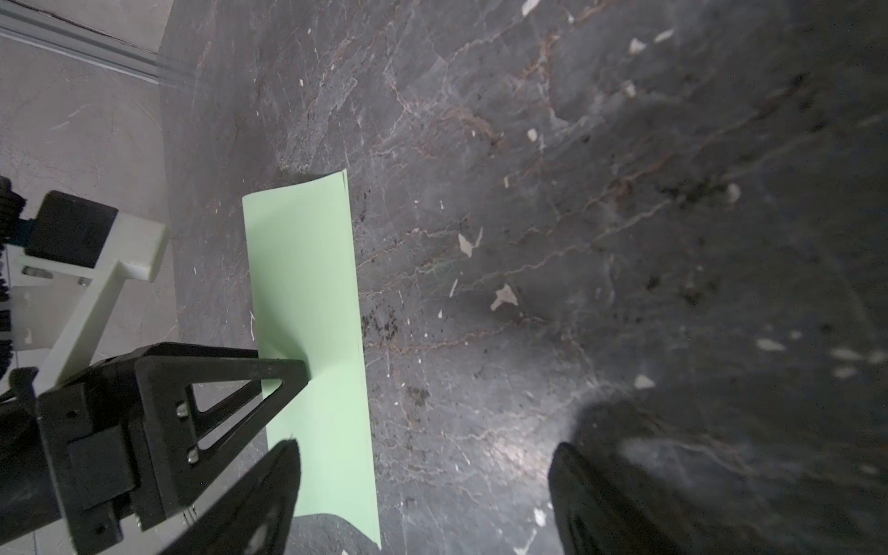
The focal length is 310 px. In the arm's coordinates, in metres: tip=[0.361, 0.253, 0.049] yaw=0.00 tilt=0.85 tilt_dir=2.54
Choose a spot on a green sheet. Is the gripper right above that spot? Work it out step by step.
Green sheet: pixel (297, 220)
Going straight down, the gripper lands at: (486, 414)
Offset right in the image ≈ -0.130 m
Offset up in the image ≈ 0.081 m
Image right, in the arm's axes = (cos(yaw), sin(yaw)) = (cos(0.00), sin(0.00)) = (1.000, 0.000)
Image up, in the arm's axes = (-sin(yaw), cos(yaw)) = (0.000, 1.000)
Move = offset right × image right + offset up × image up = -0.130 × (1.000, 0.000) + 0.081 × (0.000, 1.000) = (-0.130, 0.081) m
Target = tip + move = (0.361, 0.253) + (-0.130, 0.081) = (0.231, 0.334) m
Length of the move = √((-0.130)² + 0.081²) = 0.153 m
Lined up (within 0.02 m)? 0.153 ≥ 0.02, so no
